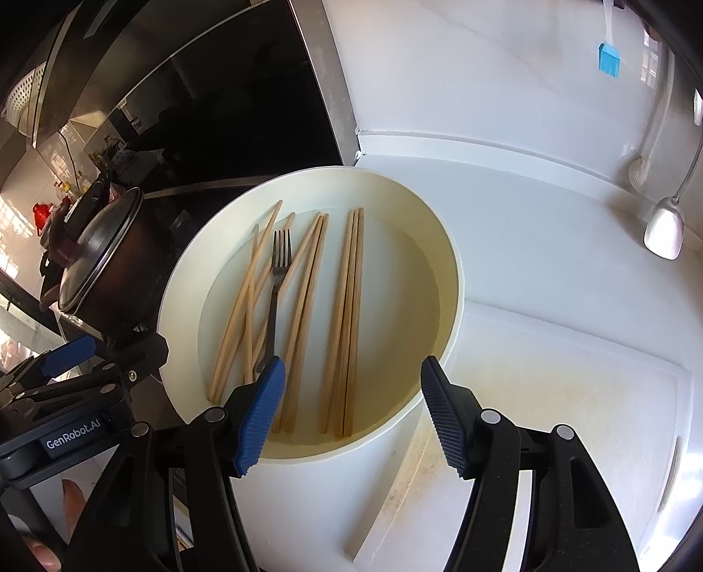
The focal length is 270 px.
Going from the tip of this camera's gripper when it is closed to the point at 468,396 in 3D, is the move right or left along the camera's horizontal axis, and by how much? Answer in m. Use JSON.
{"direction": "right", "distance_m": 0.038}

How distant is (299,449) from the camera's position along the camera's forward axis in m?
0.179

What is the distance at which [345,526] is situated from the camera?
0.175m

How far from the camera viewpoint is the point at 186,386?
0.211 m

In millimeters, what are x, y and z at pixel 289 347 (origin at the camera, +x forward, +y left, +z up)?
(240, 58, -43)

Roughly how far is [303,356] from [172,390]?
0.126m

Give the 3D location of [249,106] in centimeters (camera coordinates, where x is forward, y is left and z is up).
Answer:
(29.1, 14.8, 27.7)

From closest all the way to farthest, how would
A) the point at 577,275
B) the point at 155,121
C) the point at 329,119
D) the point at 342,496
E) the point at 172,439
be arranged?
1. the point at 172,439
2. the point at 342,496
3. the point at 577,275
4. the point at 329,119
5. the point at 155,121

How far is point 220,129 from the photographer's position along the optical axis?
0.342 meters

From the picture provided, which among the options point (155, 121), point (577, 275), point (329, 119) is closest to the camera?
point (577, 275)

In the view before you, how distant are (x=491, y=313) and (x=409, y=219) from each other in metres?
0.121

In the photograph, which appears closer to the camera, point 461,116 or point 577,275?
point 577,275

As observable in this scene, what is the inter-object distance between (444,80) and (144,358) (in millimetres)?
419

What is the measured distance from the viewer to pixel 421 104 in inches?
11.87

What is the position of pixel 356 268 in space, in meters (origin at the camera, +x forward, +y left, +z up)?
(0.266, -0.004, 0.031)

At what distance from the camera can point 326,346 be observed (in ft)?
0.777

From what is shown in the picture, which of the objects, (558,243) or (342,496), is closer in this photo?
(342,496)

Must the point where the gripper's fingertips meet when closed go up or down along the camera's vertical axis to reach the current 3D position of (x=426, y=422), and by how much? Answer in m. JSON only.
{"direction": "down", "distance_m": 0.064}

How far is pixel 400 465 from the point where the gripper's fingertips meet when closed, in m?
0.122

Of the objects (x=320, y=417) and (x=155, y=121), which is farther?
(x=155, y=121)

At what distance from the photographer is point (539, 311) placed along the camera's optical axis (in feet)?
0.742

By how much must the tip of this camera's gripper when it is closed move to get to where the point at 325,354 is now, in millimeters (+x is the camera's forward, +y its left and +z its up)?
(104, 25, -11)

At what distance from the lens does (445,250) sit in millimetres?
206

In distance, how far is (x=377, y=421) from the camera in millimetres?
199

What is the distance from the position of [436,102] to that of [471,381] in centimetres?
35.5

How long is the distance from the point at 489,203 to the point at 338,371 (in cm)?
27.8

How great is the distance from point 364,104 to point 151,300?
398mm
